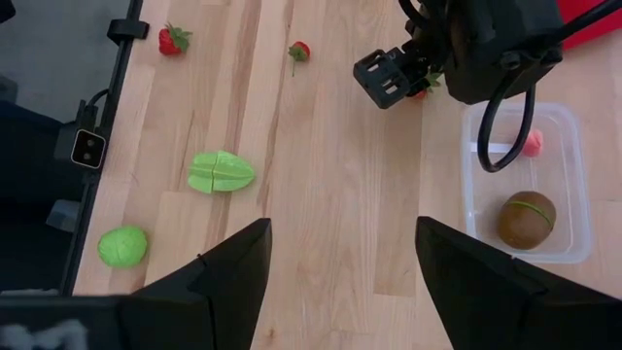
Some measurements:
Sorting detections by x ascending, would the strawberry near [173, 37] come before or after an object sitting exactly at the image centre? before
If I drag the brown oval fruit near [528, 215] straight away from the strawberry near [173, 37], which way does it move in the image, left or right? right
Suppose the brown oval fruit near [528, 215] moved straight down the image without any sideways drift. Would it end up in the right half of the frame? yes
